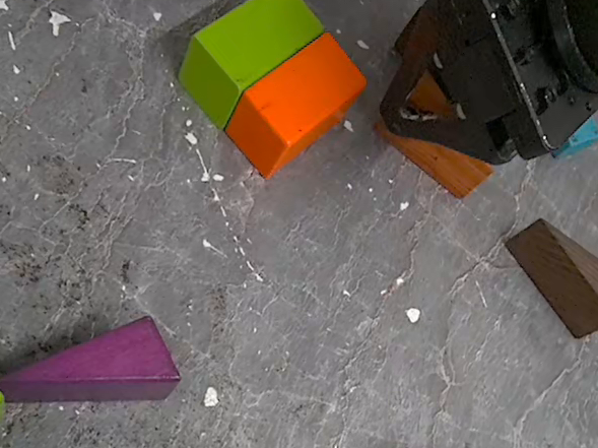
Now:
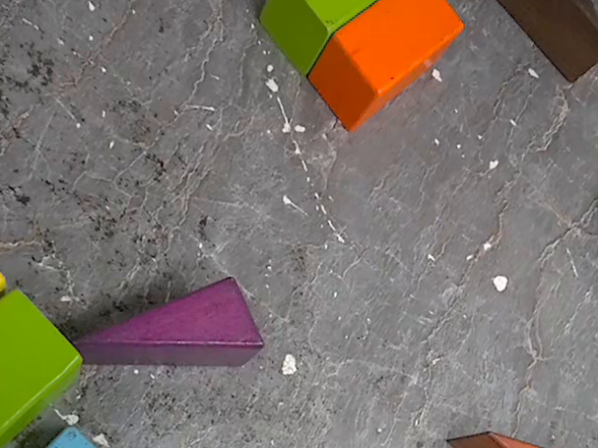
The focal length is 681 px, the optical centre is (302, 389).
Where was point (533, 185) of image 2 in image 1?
[442, 224]
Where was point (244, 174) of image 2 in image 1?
[165, 220]
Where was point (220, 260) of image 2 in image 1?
[143, 301]
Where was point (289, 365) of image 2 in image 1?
[211, 397]
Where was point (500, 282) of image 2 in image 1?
[413, 314]
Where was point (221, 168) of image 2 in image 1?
[143, 215]
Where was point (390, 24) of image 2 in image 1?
[298, 81]
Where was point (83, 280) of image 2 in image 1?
[9, 324]
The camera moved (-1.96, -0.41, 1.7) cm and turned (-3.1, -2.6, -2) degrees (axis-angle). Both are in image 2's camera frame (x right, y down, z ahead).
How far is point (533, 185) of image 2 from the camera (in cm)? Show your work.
Same point in image 1: (442, 224)
Lens distortion: small, but non-square pixels can throw off triangulation
Estimated depth ≈ 32.8 cm
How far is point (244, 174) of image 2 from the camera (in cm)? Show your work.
Same point in image 1: (165, 220)
Lens distortion: small, but non-square pixels can throw off triangulation
Estimated depth ≈ 27.4 cm
